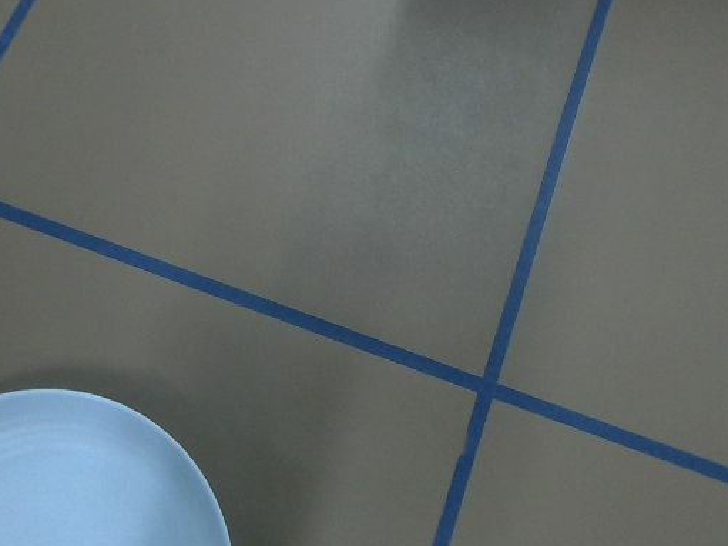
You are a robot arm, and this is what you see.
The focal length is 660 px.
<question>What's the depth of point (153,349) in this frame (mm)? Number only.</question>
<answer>425</answer>
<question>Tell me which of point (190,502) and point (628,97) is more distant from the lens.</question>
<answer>point (628,97)</answer>
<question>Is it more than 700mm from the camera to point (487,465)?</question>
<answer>no</answer>
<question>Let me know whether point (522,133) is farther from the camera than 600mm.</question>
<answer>no</answer>
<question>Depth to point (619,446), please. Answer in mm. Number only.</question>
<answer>431</answer>
